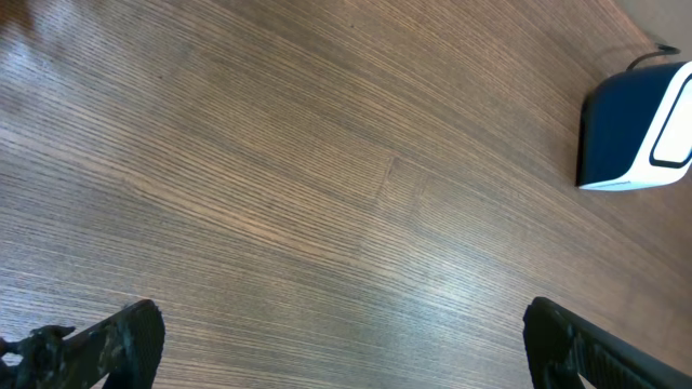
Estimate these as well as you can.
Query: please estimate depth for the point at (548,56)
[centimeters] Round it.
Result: 35 centimeters
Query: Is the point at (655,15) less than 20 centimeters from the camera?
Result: No
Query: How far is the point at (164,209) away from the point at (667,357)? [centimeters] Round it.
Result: 62 centimeters
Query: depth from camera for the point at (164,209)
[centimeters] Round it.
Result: 22 centimeters
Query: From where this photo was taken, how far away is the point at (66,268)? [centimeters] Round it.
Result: 20 centimeters
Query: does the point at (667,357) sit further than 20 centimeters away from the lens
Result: Yes
